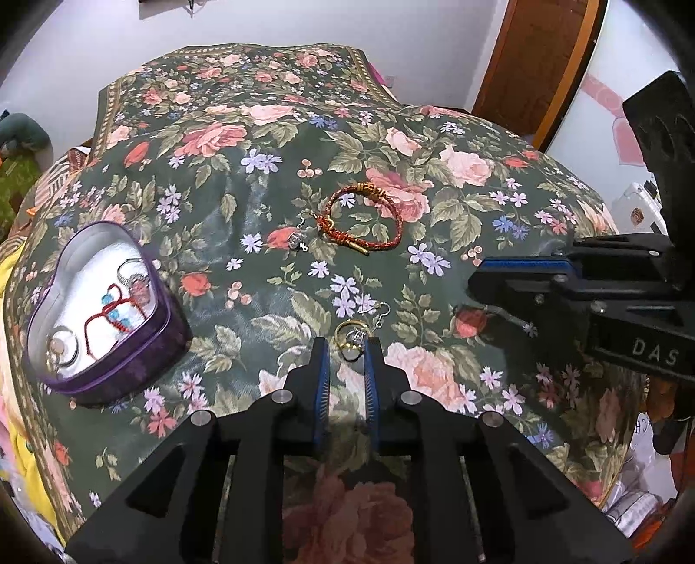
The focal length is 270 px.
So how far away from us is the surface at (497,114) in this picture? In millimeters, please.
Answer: I'd say 1533 millimeters.
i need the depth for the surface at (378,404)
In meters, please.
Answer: 0.078 meters from the camera.
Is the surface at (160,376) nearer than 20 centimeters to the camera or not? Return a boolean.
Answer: True
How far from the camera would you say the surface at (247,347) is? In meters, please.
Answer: It's 0.121 meters away.
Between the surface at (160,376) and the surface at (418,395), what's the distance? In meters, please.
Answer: The distance is about 0.119 meters.
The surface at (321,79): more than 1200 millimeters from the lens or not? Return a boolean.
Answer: False
